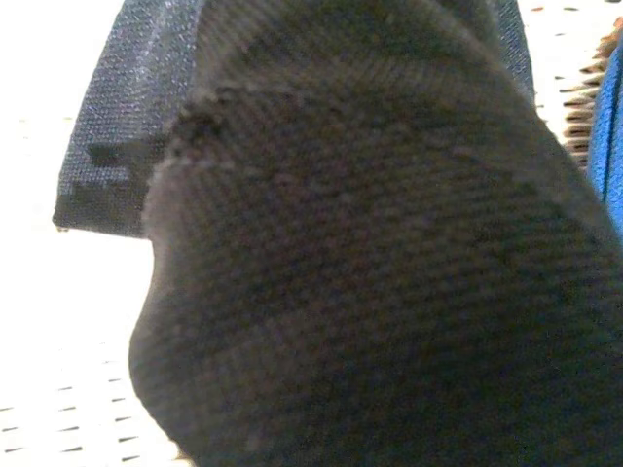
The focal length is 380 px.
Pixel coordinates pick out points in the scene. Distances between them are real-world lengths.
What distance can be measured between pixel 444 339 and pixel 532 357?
0.014 meters

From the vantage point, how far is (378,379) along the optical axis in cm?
5.9

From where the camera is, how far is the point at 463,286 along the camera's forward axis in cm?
6.1

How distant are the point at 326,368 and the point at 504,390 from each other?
0.089ft

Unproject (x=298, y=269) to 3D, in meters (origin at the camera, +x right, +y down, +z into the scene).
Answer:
(-0.002, 0.006, 0.066)

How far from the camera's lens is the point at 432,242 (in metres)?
0.064

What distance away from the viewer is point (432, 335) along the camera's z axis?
0.059 m

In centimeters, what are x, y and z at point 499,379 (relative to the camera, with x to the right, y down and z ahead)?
(2.9, 2.2, 5.8)

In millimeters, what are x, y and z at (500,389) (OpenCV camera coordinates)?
(29, 23, 57)

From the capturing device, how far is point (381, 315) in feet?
0.200

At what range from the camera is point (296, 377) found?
6.0 centimetres

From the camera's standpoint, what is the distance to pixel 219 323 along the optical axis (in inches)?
2.67

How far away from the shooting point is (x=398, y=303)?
0.061 metres

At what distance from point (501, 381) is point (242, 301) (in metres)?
0.043

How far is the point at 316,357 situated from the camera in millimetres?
60

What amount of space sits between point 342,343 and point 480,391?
0.022 metres
